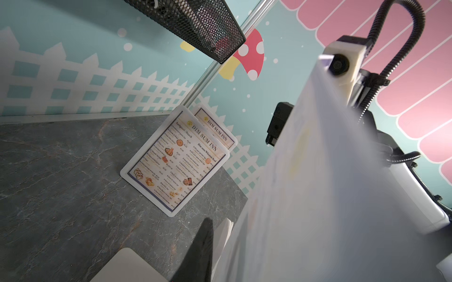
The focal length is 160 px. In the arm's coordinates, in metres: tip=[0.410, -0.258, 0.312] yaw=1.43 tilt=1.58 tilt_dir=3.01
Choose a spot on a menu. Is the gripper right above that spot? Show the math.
Menu: pixel (184, 154)
Going straight down, the gripper lands: below the picture
Gap right in the picture ≈ 0.002 m
Gap up in the picture ≈ 0.264 m
Picture right, in the arm's axes = (cos(yaw), sin(yaw)) = (cos(1.43), sin(1.43)) = (0.140, 0.990)
Picture up, in the arm's axes = (-sin(yaw), cos(yaw)) = (-0.990, 0.140)
Move = gap right × picture right + gap up × picture up = 0.002 × (0.140, 0.990) + 0.264 × (-0.990, 0.140) = (-0.261, 0.039) m
Target = tip + move = (0.410, -0.258) + (-0.261, 0.039) = (0.149, -0.219) m
Length of the move = √((-0.261)² + 0.039²) = 0.264 m
Lined up (within 0.02 m)? 0.264 ≥ 0.02, so no
